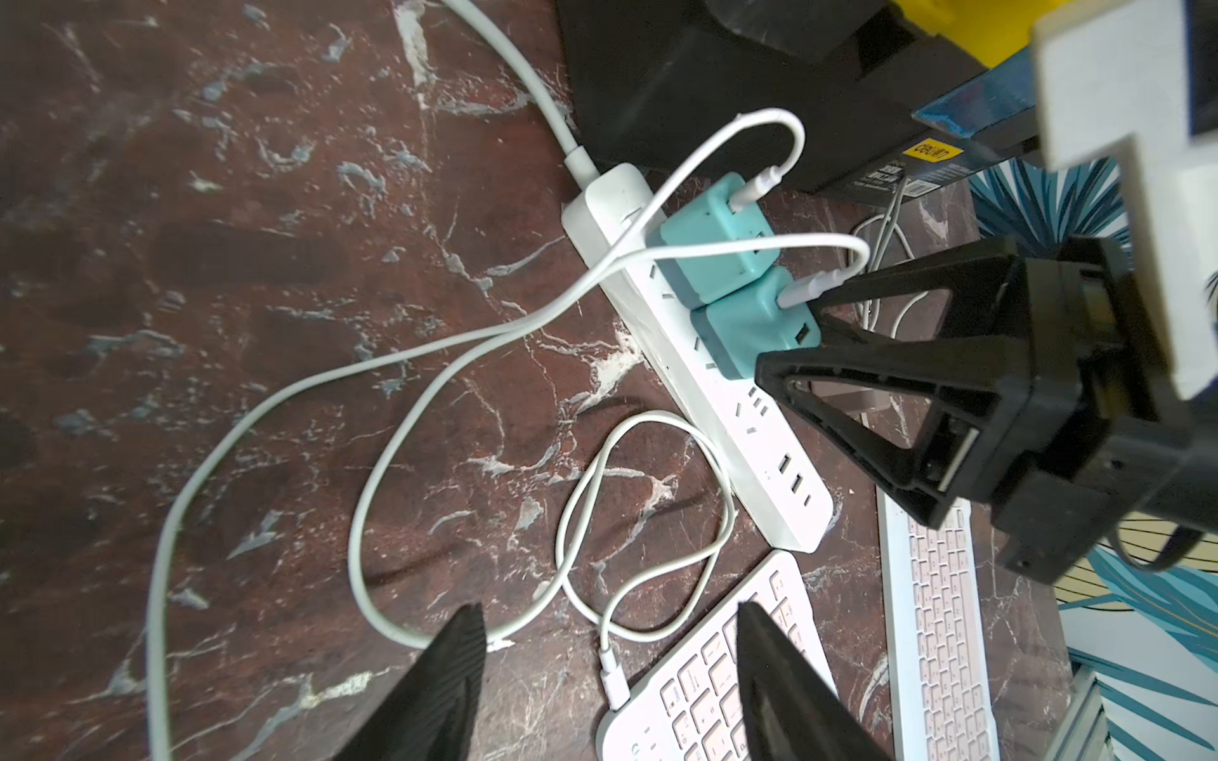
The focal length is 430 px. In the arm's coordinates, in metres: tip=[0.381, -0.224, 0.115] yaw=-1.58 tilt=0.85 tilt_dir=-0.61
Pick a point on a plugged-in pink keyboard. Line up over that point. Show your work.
Plugged-in pink keyboard: at (698, 684)
Going straight down, the gripper lands at: (479, 553)
Offset right in the image ~ 0.112 m
Offset up in the image ~ -0.068 m
Image right, in the arm's axes = (cos(yaw), sin(yaw)) = (cos(-1.58), sin(-1.58)) = (-0.009, -1.000)
Image up, in the arm's axes = (-sin(yaw), cos(yaw)) = (1.000, -0.009)
Move = offset right * image right + offset up * image up = 0.112 * (-0.009, -1.000) + (-0.068) * (1.000, -0.009) = (-0.069, -0.111) m
Target = tip + move = (0.381, -0.224) + (-0.069, -0.111) = (0.312, -0.335) m
Distance to move = sqrt((-0.069)**2 + (-0.111)**2) = 0.131 m
Already lined up (within 0.02 m)? 0.131 >= 0.02, so no
